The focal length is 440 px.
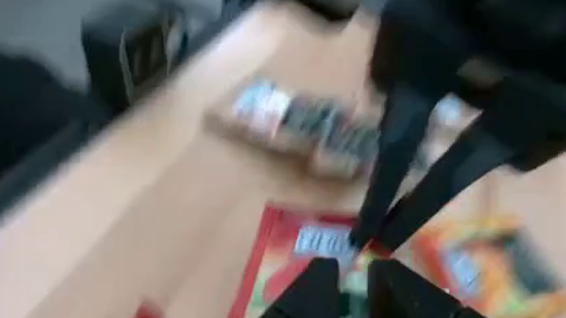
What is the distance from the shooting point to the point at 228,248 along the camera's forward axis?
223mm

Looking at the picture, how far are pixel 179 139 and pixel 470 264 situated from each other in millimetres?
185

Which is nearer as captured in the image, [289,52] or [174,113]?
[174,113]

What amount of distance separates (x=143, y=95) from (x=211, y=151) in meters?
0.06

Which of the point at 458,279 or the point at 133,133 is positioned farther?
the point at 133,133

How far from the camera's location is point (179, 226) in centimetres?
22.8

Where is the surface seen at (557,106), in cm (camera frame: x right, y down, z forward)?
(8.0, -1.5, 12.5)

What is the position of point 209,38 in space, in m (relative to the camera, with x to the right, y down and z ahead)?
(-0.057, -0.094, 0.359)

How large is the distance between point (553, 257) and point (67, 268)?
0.27 meters

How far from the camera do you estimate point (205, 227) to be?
0.23m

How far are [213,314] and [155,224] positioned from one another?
0.190ft

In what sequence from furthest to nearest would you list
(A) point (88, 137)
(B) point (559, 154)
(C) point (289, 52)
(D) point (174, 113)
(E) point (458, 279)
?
(C) point (289, 52) → (D) point (174, 113) → (A) point (88, 137) → (E) point (458, 279) → (B) point (559, 154)

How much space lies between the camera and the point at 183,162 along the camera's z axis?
0.26 meters

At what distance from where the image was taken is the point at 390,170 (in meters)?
0.14

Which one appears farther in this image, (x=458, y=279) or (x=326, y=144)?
(x=326, y=144)

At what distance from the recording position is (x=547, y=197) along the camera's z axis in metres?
0.29

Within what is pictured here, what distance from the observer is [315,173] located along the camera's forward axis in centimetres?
27.0

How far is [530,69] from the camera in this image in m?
0.14

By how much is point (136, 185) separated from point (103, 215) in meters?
0.03

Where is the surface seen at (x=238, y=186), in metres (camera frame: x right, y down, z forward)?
(-0.025, 0.016, 0.254)

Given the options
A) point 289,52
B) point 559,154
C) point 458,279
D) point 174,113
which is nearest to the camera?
point 559,154

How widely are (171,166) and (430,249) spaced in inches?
6.08

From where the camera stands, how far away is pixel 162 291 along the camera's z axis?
201 mm
